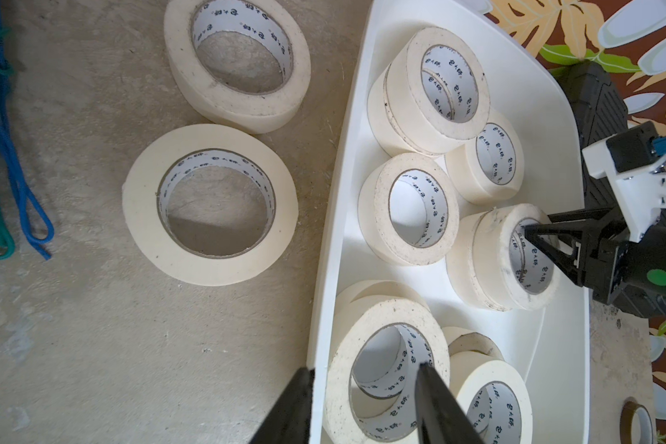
**Question:** In the camera image, is the larger-looking roll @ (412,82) up or down from the art tape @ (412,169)?
**Answer:** Up

**Question:** With the gripper not moving, is it right or left that the larger-looking roll must go in the image to align with it?
**Answer:** Left

**Question:** Gripper needs to line up with the art tape. Right or left?
**Answer:** Right

**Question:** Would the gripper fingertips overshoot the art tape given a forward move of 100 mm?
**Answer:** No

